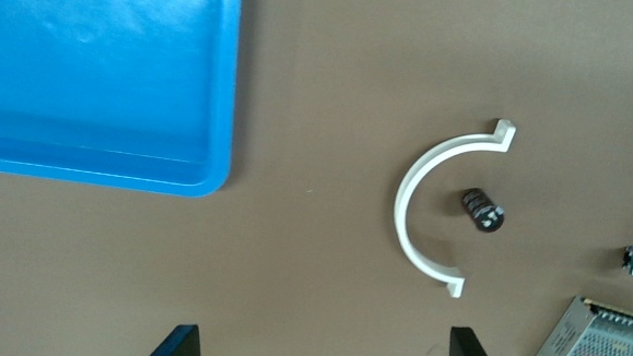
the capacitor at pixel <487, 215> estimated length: 5.1 cm
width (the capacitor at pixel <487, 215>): 2.6 cm
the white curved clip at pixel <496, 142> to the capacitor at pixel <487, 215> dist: 7.1 cm
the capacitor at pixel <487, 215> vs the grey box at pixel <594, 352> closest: the capacitor
